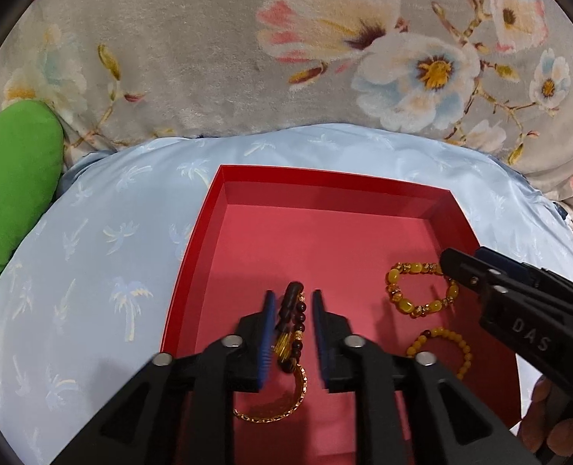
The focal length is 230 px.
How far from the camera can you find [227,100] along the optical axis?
297 mm

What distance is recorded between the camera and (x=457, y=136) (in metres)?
0.346

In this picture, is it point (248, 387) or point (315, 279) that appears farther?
point (315, 279)

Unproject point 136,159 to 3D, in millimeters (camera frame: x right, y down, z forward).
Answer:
(-203, -99, 259)

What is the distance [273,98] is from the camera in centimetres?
30.1

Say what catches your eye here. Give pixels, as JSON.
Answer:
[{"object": "dark bead bracelet", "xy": [290, 325]}]

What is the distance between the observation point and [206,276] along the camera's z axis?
0.580 ft

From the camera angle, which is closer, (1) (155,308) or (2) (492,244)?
(1) (155,308)

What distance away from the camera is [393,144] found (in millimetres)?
289

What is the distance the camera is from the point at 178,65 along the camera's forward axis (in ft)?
0.757

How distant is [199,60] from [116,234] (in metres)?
0.238

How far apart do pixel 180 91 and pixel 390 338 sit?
1.266ft

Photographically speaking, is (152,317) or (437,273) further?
(437,273)

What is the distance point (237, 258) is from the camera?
19.7 cm

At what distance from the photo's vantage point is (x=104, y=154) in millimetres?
319

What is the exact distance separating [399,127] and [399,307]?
12.62 inches

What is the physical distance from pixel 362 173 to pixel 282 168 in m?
0.101

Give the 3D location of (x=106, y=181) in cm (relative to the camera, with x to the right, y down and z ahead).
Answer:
(-23.7, -6.8, 23.4)
